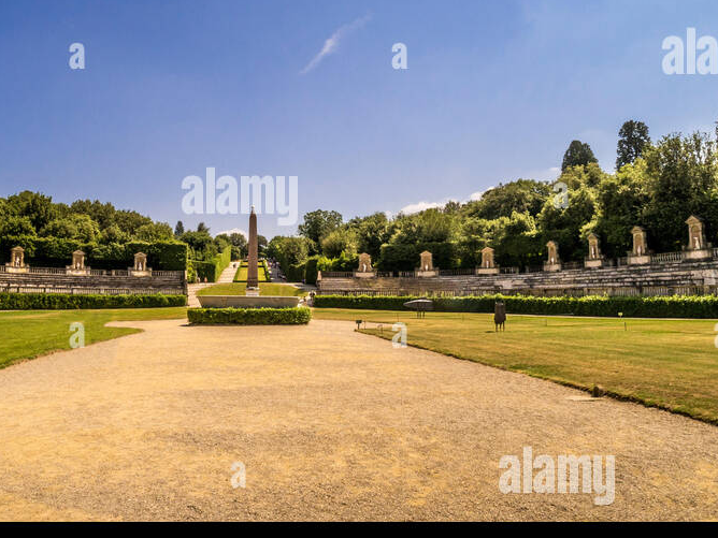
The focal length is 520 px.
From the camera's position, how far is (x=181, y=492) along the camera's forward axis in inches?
191

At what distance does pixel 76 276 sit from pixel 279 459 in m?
56.5

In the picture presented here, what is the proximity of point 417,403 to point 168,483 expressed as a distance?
219 inches

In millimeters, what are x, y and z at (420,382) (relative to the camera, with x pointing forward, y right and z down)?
(11920, 1161, 2450)

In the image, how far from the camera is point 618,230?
57.2 m

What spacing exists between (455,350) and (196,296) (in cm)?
4068

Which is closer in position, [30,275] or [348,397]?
[348,397]

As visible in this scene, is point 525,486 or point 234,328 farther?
point 234,328

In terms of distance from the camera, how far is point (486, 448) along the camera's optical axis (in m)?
7.20

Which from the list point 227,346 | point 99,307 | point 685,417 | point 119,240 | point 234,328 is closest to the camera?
point 685,417

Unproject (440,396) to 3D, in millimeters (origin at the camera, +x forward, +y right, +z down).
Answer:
(10487, 1366, 2397)

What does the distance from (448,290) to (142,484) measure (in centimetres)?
5778

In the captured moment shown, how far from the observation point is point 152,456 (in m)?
5.84

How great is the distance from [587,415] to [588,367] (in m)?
4.68

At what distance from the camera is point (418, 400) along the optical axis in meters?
10.1

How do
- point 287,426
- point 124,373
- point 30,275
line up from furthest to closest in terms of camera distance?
point 30,275 > point 124,373 > point 287,426

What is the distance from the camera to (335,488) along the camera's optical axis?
5.32 metres

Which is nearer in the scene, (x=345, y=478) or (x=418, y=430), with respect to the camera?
(x=345, y=478)

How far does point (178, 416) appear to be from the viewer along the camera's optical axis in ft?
26.0

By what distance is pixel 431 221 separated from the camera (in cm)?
7195

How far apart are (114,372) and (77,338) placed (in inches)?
261

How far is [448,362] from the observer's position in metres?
15.3

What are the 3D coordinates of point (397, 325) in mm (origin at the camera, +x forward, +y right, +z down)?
(23198, 1324, 2410)
